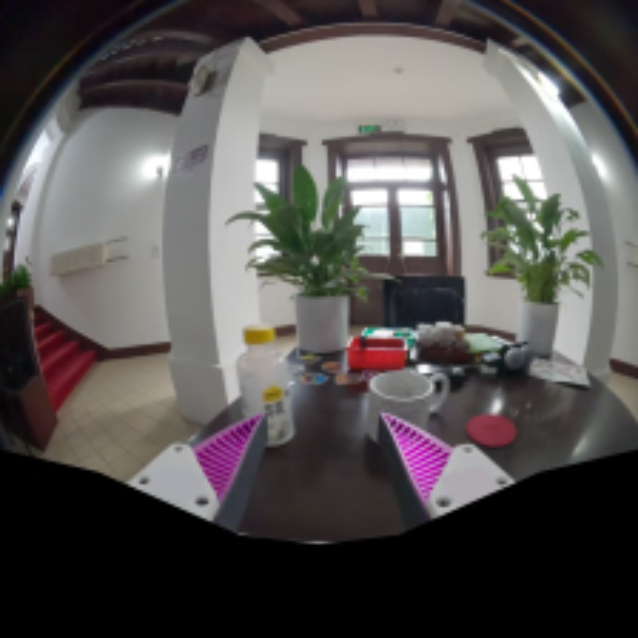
Distance of the dark table at (343,471) from the lens? [millimeters] Format: JSON Answer: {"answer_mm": 262}
Work out how far point (474,323) is from the camera's viewpoint. [millimeters] Format: JSON Answer: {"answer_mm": 3203}
What's the length of the vector from point (197,459) to point (286,155)? [millimeters] Format: JSON Answer: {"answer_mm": 4403}
